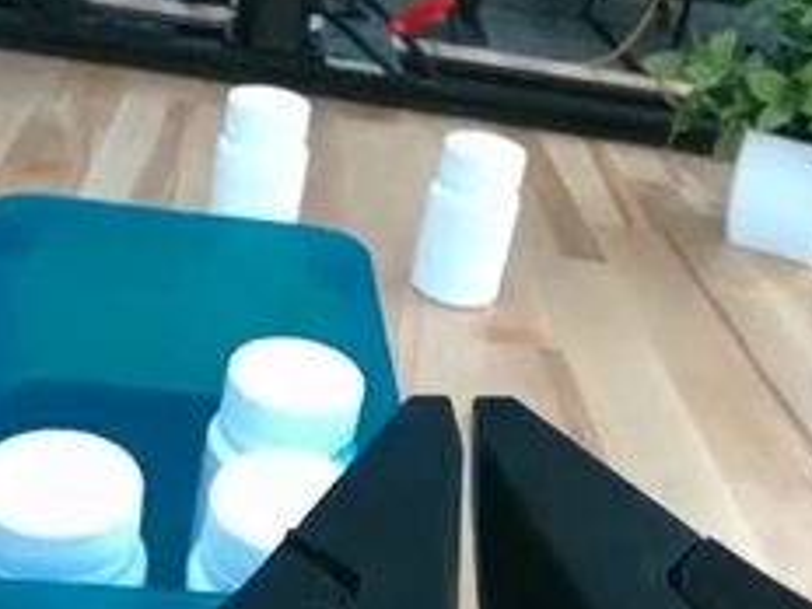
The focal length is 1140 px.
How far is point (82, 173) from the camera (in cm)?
56.1
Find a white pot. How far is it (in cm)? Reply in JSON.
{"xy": [792, 197], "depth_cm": 59.1}
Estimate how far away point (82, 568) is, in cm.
22.0
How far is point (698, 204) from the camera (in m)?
0.670
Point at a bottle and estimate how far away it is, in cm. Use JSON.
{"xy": [467, 232], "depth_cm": 48.6}
